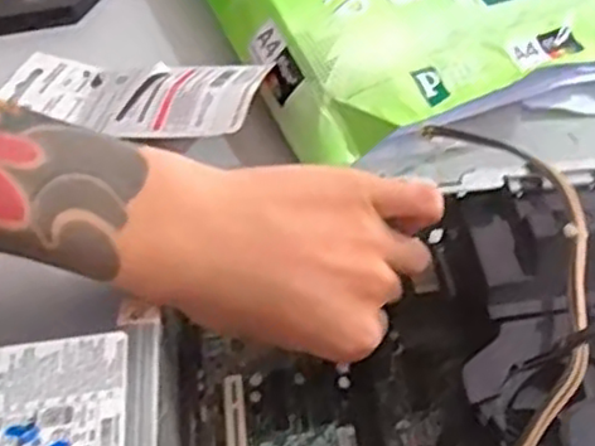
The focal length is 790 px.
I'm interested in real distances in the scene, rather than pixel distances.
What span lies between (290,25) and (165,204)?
229mm

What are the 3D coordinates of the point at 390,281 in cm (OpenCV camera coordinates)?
(3.8, 2.4, 32.7)

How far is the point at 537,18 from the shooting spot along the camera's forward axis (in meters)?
0.476

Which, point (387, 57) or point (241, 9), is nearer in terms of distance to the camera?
point (387, 57)

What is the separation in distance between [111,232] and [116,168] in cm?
2.3

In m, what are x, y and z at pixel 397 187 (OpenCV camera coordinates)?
(0.042, -0.015, 0.330)

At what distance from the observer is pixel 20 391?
0.298 metres

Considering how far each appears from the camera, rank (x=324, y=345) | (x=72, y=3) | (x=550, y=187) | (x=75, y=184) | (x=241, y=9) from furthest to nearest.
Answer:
(x=72, y=3)
(x=241, y=9)
(x=550, y=187)
(x=324, y=345)
(x=75, y=184)

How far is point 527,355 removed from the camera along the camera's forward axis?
1.067 feet

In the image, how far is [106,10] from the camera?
1.960 feet

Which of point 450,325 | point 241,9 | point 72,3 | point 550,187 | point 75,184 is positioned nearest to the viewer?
point 75,184

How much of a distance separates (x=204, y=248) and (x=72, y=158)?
0.185 ft

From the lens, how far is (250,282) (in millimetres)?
303

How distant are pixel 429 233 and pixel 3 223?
0.201 meters

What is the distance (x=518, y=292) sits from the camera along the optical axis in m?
0.338

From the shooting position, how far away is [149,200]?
291mm

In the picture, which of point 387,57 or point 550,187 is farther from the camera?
point 387,57

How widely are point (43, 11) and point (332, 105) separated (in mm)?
248

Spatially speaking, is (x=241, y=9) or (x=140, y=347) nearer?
(x=140, y=347)

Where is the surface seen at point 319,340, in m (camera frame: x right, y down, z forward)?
(0.009, 0.046, 0.315)

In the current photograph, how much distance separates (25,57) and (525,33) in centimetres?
34.0

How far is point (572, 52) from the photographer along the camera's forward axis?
0.464 metres

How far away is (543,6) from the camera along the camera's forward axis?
1.585 feet
